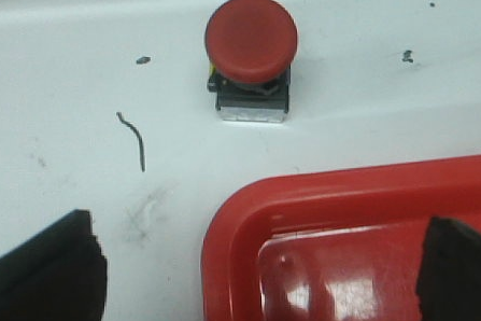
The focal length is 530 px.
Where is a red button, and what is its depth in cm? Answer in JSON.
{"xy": [250, 31], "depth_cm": 21.6}
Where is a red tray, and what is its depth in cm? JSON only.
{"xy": [312, 256], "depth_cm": 26.1}
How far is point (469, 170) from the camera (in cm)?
24.3
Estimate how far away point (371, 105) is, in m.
0.284
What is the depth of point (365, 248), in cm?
26.2
